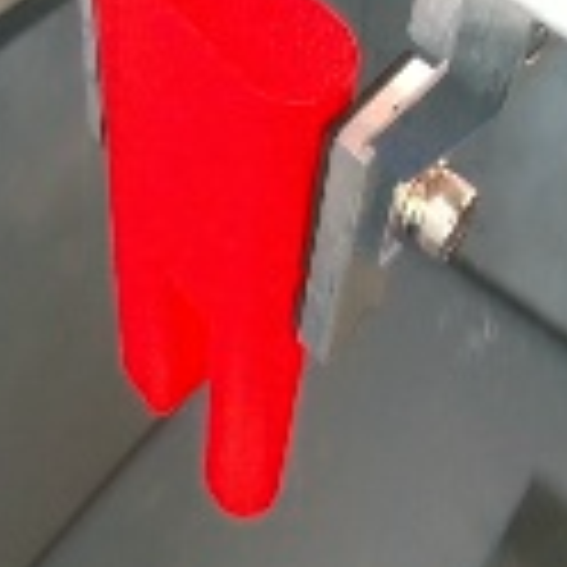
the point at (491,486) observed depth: 19.4 inches.
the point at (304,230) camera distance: 4.9 inches.
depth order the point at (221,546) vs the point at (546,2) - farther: The point at (221,546).
